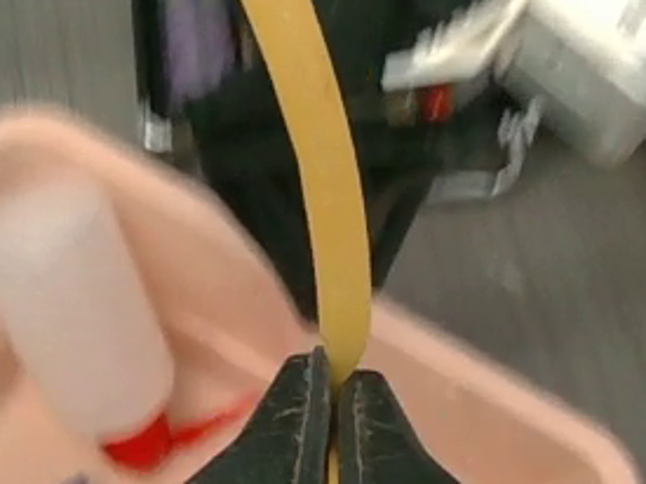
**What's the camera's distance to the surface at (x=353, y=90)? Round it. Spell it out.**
Twenty-nine centimetres

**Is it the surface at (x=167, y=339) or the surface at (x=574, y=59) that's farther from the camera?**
The surface at (x=167, y=339)

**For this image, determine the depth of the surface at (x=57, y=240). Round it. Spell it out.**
Thirty-eight centimetres

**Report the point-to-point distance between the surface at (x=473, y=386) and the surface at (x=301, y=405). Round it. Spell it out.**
Twenty-four centimetres

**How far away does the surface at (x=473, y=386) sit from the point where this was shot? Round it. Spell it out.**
Thirty-six centimetres

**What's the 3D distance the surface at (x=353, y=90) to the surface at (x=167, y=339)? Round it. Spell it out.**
Twenty-three centimetres

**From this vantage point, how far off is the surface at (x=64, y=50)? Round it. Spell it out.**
Sixty centimetres

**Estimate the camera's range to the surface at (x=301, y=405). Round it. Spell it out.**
Twelve centimetres

